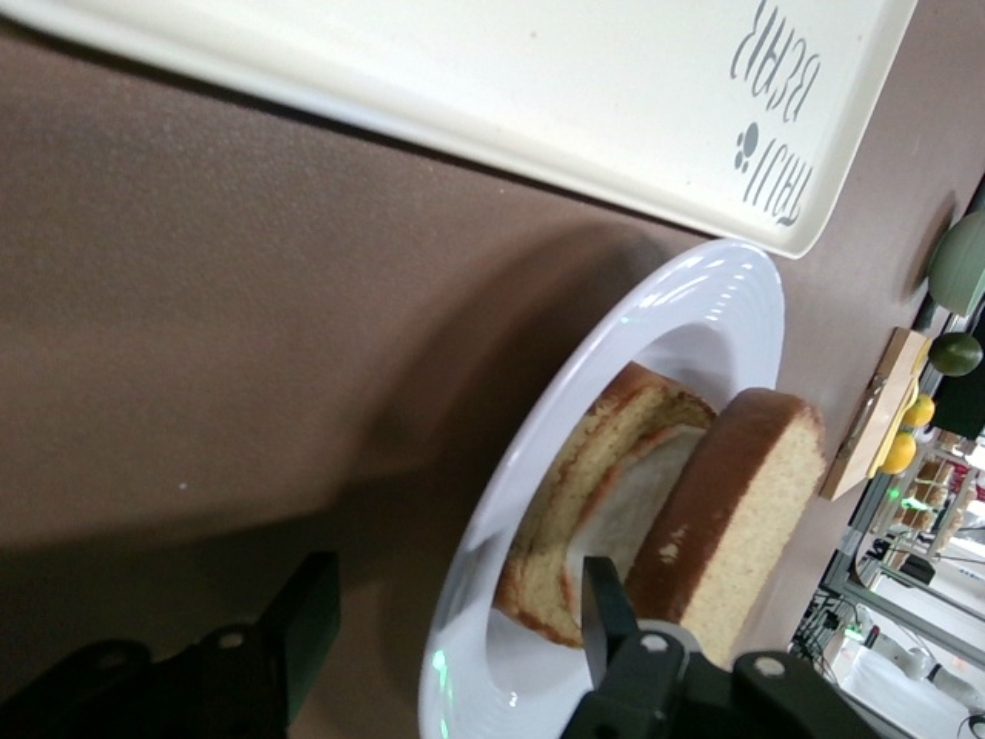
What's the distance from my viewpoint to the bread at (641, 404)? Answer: About 8.0 in
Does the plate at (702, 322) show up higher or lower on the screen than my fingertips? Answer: Higher
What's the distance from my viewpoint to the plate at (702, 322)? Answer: About 8.3 in
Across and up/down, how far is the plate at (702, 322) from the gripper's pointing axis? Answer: Right by 3.3 in and up by 3.0 in
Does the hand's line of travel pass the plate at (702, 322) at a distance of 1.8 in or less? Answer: No
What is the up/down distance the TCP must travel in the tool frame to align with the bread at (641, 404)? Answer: Up by 1.9 in
